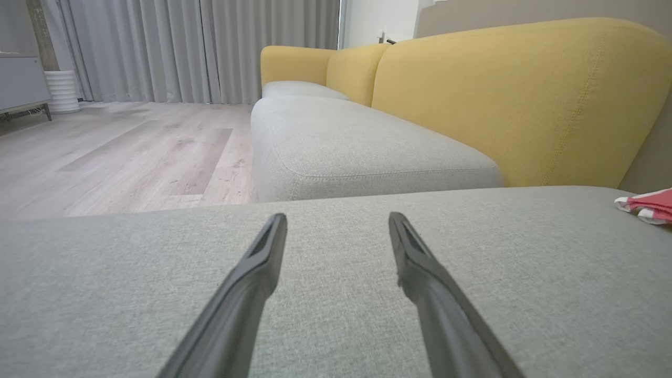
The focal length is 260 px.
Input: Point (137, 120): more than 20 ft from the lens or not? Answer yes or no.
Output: No.
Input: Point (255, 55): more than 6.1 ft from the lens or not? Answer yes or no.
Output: Yes.
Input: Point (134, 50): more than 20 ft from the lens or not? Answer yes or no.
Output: No.
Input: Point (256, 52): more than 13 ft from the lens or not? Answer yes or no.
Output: No.
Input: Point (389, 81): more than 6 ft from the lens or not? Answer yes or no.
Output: No.
